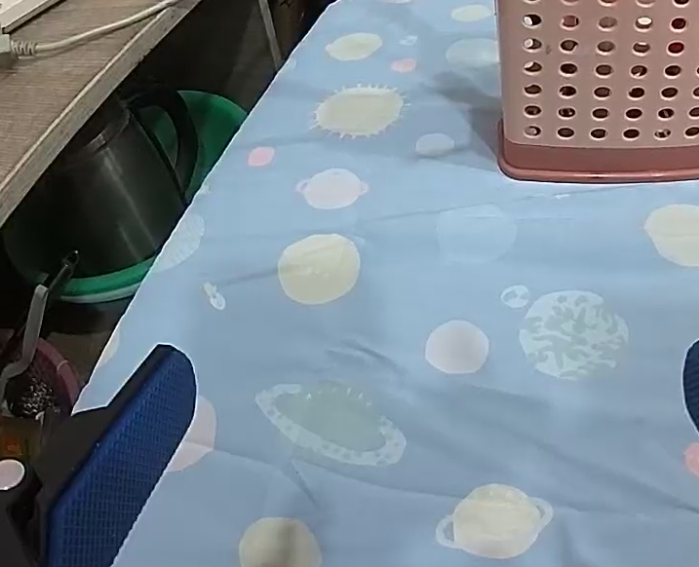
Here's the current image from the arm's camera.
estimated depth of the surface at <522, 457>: 25 centimeters
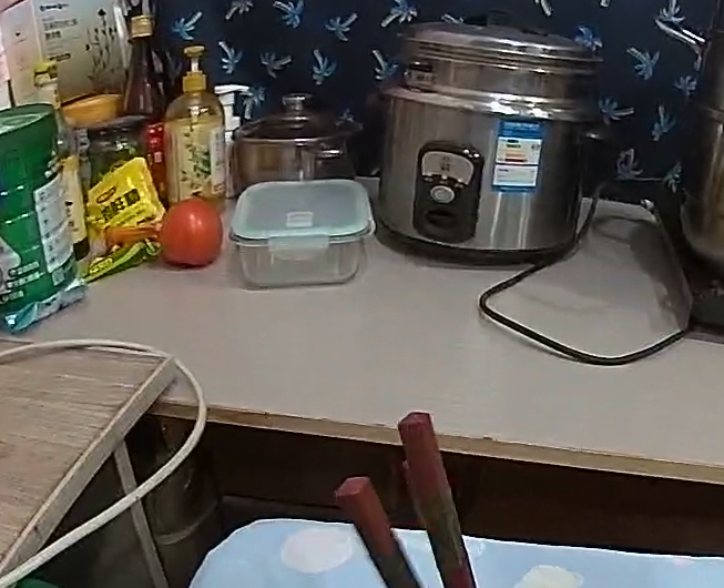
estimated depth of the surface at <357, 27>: 99 centimeters
